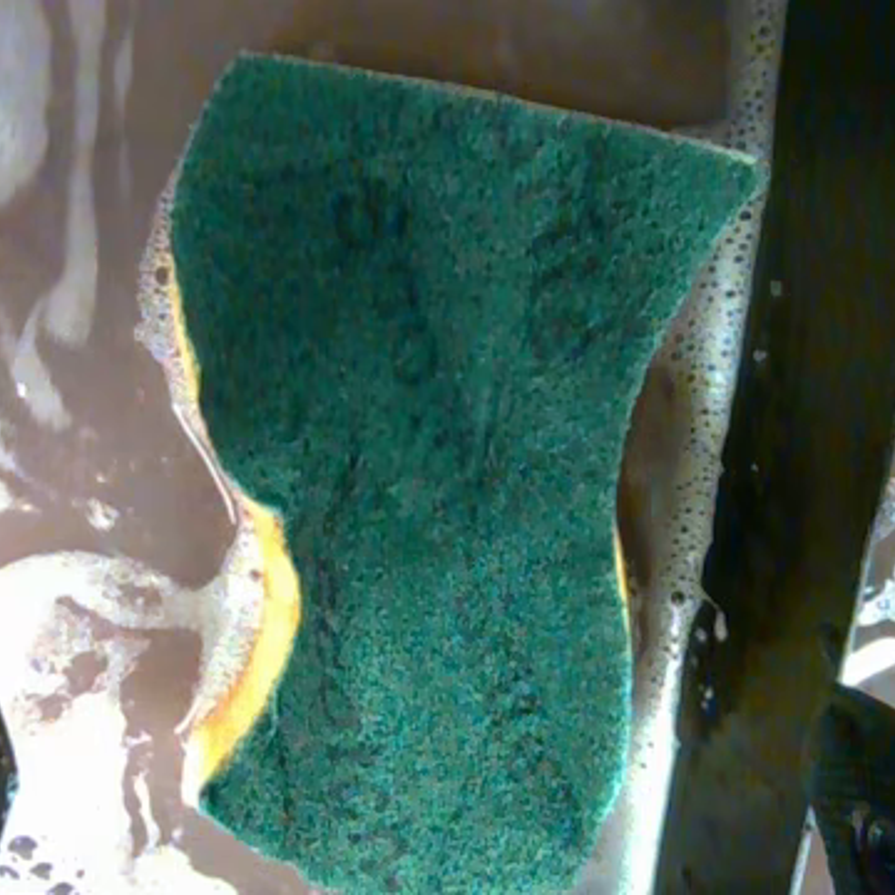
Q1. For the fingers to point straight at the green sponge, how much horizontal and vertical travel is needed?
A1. Right: 0 centimetres and up: 5 centimetres.

